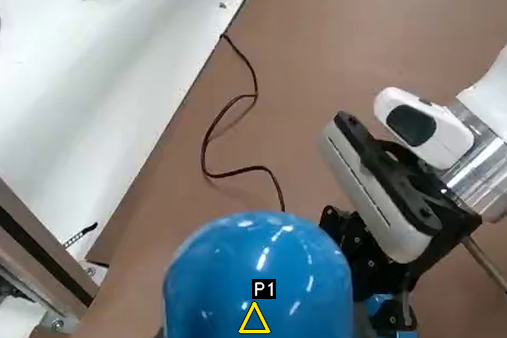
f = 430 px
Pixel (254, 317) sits 6.0 centimetres from the gripper's fingertips.
